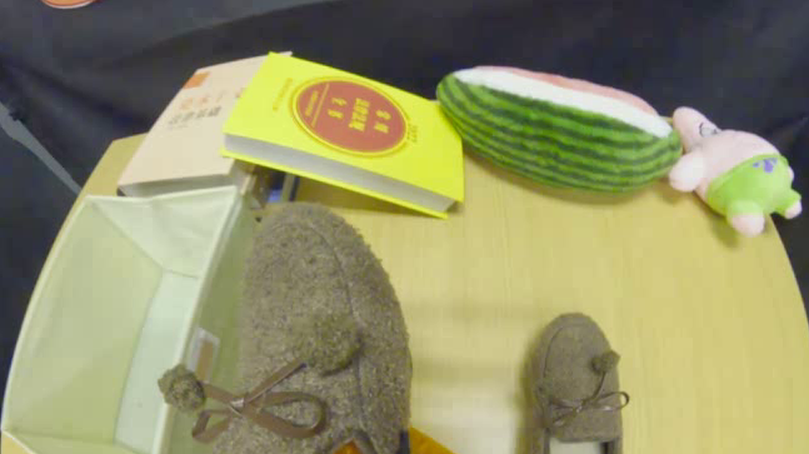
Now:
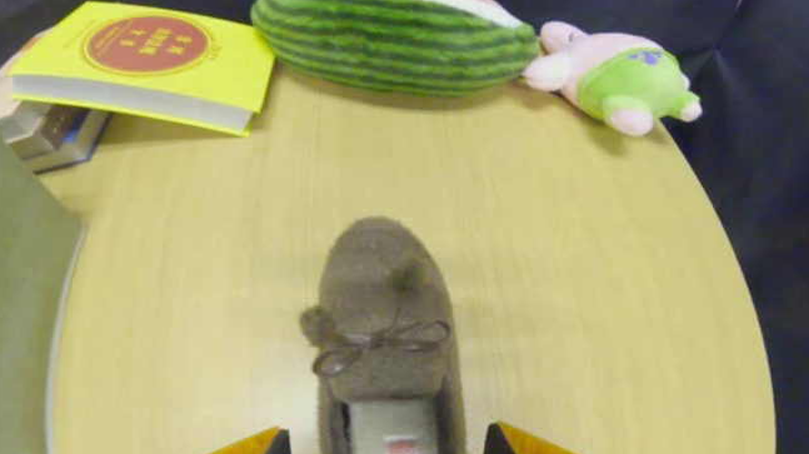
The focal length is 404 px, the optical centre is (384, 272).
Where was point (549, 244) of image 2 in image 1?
[677, 327]
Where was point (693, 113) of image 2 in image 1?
[794, 211]
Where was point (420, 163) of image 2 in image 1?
[590, 255]
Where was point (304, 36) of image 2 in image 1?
[502, 135]
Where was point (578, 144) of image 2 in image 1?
[704, 237]
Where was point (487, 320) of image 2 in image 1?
[633, 386]
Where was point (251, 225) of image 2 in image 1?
[466, 304]
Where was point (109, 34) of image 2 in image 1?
[312, 99]
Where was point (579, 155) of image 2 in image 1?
[704, 247]
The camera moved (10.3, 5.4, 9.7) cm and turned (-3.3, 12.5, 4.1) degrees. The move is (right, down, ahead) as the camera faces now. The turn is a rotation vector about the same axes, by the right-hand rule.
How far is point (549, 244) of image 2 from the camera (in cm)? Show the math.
Same point in image 1: (677, 327)
Lens distortion: too large to triangulate
Depth ~ 32.1 cm
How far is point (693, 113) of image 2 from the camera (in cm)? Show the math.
Same point in image 1: (794, 211)
Lens distortion: too large to triangulate
Depth ~ 30.2 cm
